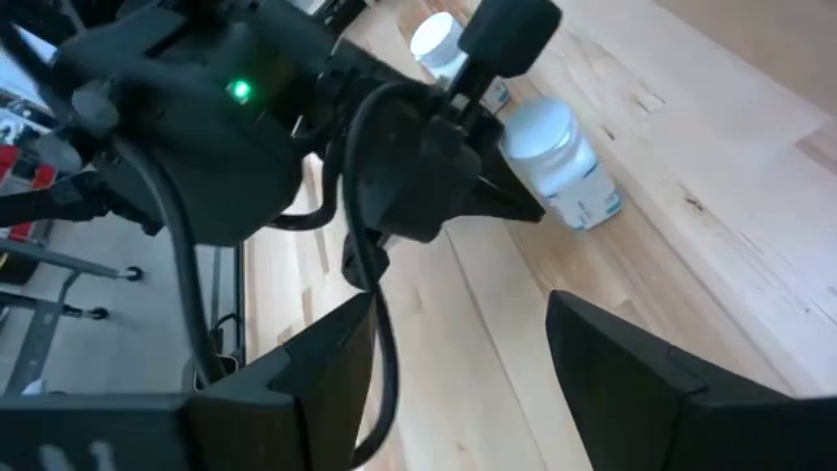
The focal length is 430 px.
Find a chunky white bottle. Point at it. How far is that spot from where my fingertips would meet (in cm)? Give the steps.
Where the fingertips would meet: at (463, 312), depth ≈ 10.9 cm
Chunky white bottle: at (547, 149), depth ≈ 21.5 cm
Ahead = object depth − fingertip depth = 21.5 − 10.9 = 10.6 cm
Right of the fingertips ≈ 5.3 cm
Down from the fingertips ≈ -6.4 cm
Total distance = √(ahead² + right² + down²) = √(10.6² + 5.3² + (-6.4)²) = 13.5 cm
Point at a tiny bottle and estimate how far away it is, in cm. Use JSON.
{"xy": [434, 43], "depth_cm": 31.6}
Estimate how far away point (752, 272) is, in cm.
21.3
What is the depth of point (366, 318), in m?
0.092
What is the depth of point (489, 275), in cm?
31.1
